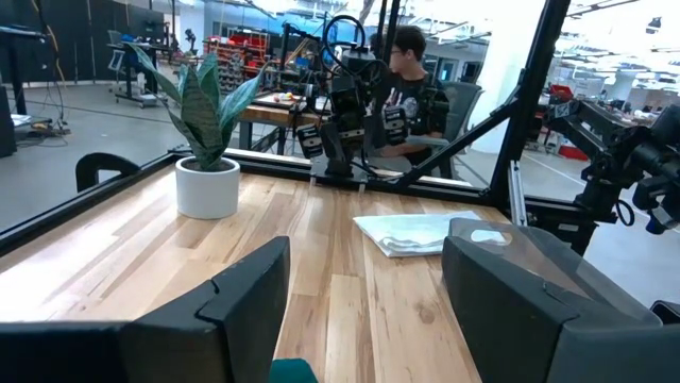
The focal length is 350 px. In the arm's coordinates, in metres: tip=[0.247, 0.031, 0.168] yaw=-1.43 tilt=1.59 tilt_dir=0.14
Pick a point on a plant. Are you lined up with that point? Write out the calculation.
Plant: pixel (204, 122)
Where the gripper would land if it went straight down: below the picture
Error right in the picture ≈ -0.202 m
Error up in the picture ≈ 0.393 m
Picture right, in the arm's axes = (cos(yaw), sin(yaw)) = (cos(-1.43), sin(-1.43)) = (0.140, -0.990)
Picture up, in the arm's axes = (-sin(yaw), cos(yaw)) = (0.990, 0.140)
Move = error right × picture right + error up × picture up = -0.202 × (0.140, -0.990) + 0.393 × (0.990, 0.140) = (0.361, 0.255) m
Target = tip + move = (0.247, 0.031) + (0.361, 0.255) = (0.608, 0.286) m
Length of the move = √(0.361² + 0.255²) = 0.442 m
Lined up (within 0.02 m)? 0.442 ≥ 0.02, so no
